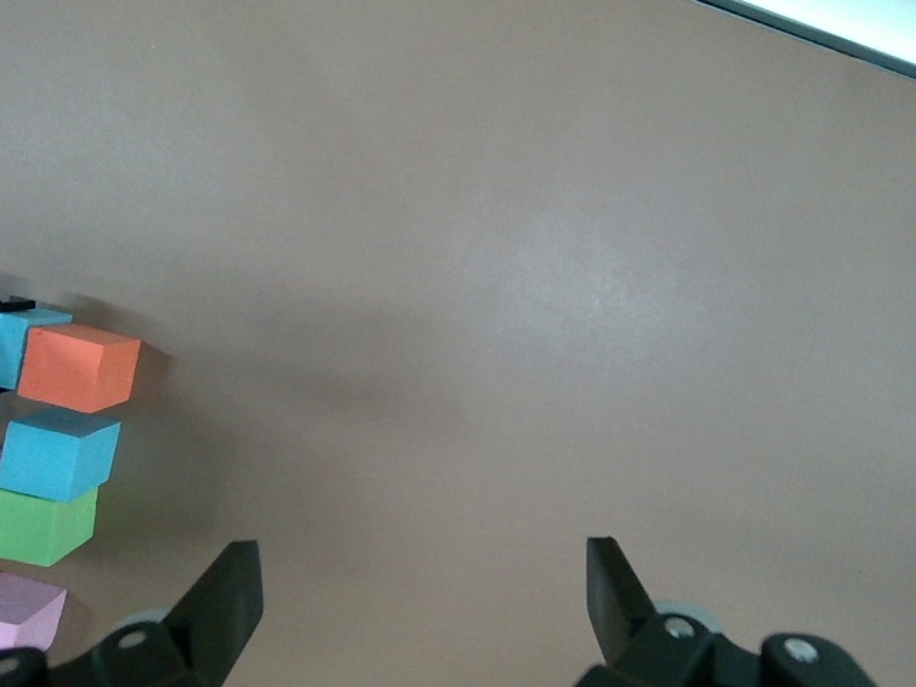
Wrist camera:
> What left-right and up-down translation of the end effector aligns it with the column, leaving depth alone?
Left: 29.7 cm and up: 0.8 cm
> In this picture, how far from the camera is the column?
~45.2 cm
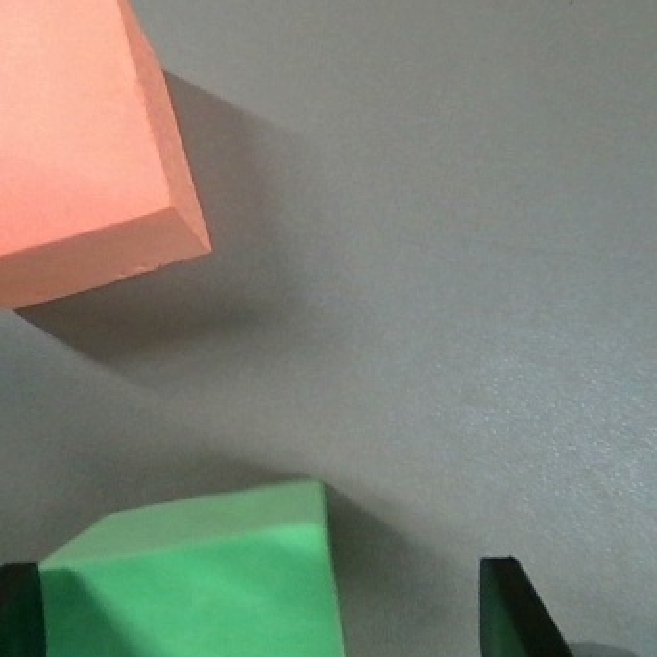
> What left-right and up-down translation of the end effector aligns it with the orange cube near <18, 133>, leaving depth alone?
Left: 5.3 cm and up: 9.6 cm
> In this picture, how far from the camera is the orange cube near <18, 133>?
~16.1 cm
